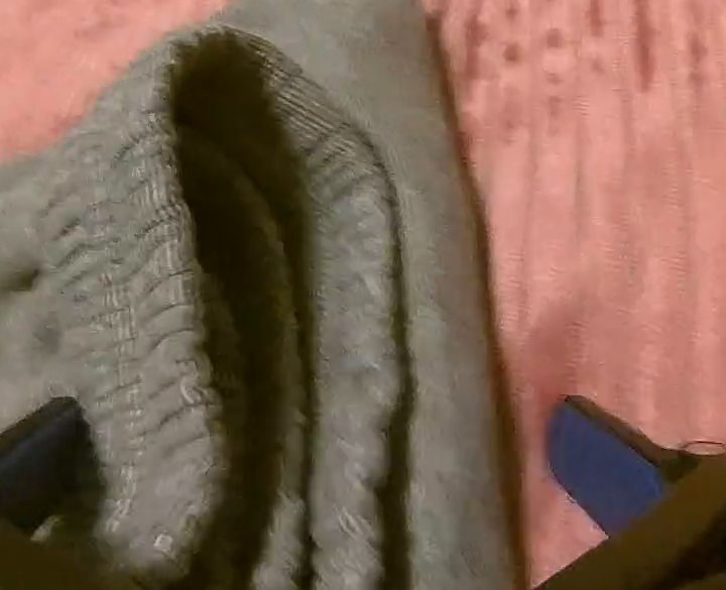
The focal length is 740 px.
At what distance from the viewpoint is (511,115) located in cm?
18.7

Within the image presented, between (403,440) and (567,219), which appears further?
(567,219)

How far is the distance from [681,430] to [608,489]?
3.2 centimetres

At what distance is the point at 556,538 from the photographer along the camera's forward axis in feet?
0.42

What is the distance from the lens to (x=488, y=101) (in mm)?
192

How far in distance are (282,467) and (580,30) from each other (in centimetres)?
13.4

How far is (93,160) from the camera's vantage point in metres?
0.13

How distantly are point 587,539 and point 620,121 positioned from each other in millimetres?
94

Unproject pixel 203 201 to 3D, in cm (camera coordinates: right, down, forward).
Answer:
(-2.9, -1.7, 13.6)

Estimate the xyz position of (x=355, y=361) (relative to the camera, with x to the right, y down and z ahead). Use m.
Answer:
(-0.001, 0.012, 0.136)

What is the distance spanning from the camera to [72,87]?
35.6 centimetres

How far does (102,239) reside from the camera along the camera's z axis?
0.13 metres

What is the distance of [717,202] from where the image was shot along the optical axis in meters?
0.14

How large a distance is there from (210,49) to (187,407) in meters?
0.07

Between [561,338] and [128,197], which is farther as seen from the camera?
[561,338]

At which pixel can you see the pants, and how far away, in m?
(146,274), 0.120 m

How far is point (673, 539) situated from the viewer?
0.07 m

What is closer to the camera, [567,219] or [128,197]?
[128,197]
